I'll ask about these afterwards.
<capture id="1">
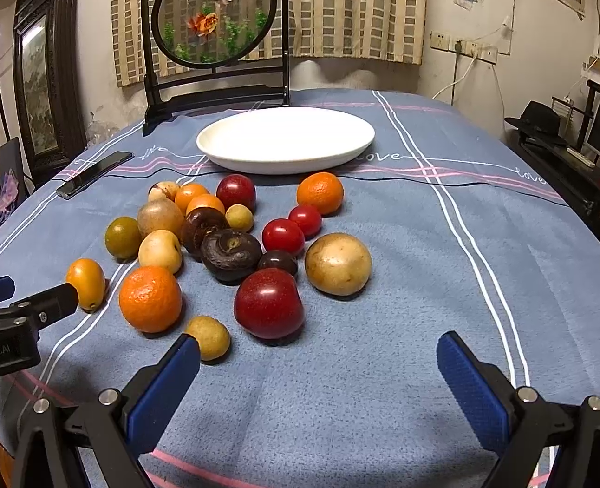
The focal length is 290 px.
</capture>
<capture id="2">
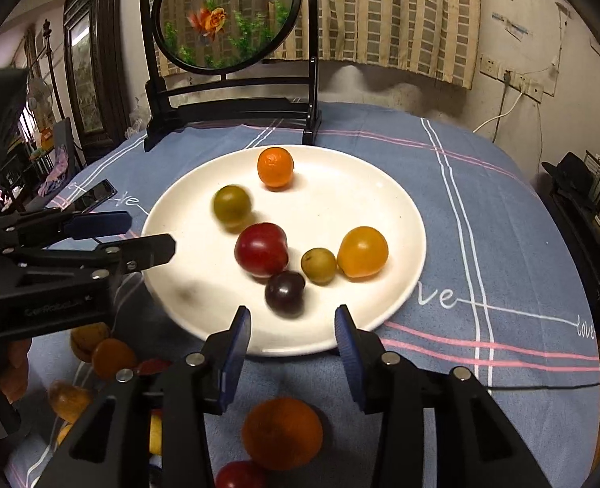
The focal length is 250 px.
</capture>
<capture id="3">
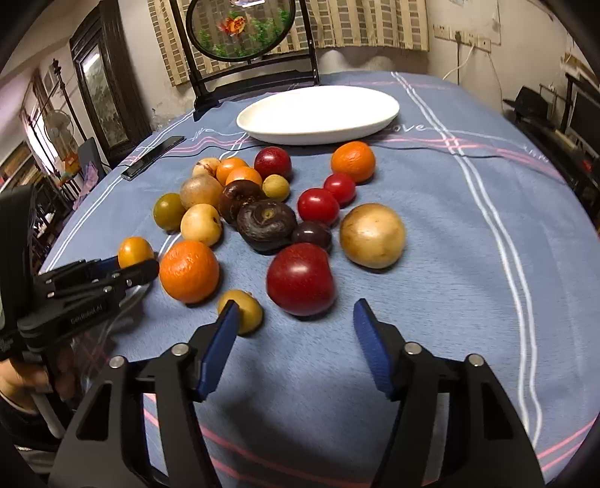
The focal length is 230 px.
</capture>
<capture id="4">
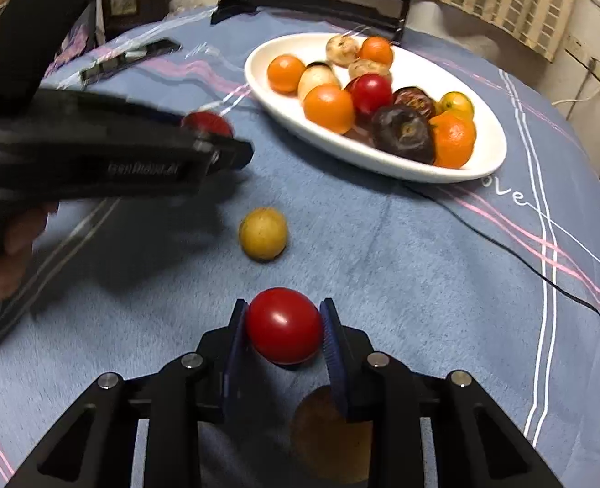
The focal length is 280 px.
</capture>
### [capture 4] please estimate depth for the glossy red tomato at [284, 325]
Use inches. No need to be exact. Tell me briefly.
Roughly 4 inches.

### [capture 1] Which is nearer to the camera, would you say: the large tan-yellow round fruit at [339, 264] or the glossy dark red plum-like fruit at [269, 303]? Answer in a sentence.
The glossy dark red plum-like fruit sits closer.

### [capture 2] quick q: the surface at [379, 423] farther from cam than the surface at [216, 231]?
nope

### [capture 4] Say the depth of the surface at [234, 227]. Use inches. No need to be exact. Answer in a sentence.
It's roughly 6 inches from the lens.

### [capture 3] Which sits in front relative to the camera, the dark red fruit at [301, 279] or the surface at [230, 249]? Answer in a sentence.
The nearer one is the dark red fruit at [301, 279].

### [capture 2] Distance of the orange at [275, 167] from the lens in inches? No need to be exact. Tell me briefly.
Approximately 10 inches.

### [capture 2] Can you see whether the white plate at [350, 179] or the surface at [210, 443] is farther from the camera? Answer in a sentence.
That would be the white plate at [350, 179].

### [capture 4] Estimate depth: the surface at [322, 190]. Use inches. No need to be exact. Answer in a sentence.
The surface at [322, 190] sits about 7 inches away.

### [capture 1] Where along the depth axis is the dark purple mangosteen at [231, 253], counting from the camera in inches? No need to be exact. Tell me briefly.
8 inches or so.

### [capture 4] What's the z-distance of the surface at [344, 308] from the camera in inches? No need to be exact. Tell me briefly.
5 inches or so.

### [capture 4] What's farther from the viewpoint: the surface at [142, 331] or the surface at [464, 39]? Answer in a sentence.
The surface at [464, 39] is more distant.

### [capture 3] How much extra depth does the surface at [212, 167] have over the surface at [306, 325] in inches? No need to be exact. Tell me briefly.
Close to 4 inches.

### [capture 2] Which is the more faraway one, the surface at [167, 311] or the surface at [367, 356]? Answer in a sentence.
The surface at [167, 311] sits farther back.

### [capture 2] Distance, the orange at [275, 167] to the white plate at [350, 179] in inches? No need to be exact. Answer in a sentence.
It comes to 3 inches.

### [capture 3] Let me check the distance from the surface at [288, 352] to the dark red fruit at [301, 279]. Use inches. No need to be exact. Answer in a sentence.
I get 2 inches.

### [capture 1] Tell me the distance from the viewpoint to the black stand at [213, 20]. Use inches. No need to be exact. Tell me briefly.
Depth: 19 inches.

